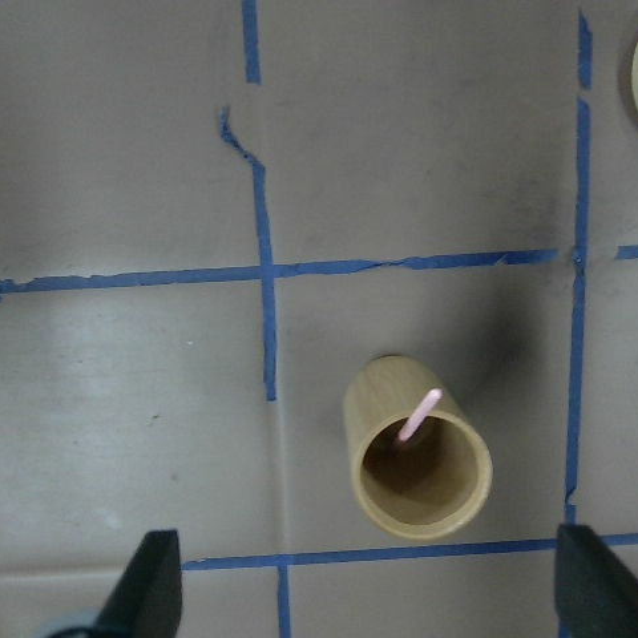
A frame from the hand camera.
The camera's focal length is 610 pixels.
sideways move needed to align with the cup near column 420, row 488, in meters? Answer in a sentence.

It comes to 0.056 metres right.

What's the approach-axis offset to the cup near column 420, row 488 from the fingertips, in meters? Tell me briefly.

Roughly 0.252 metres ahead of the tips.

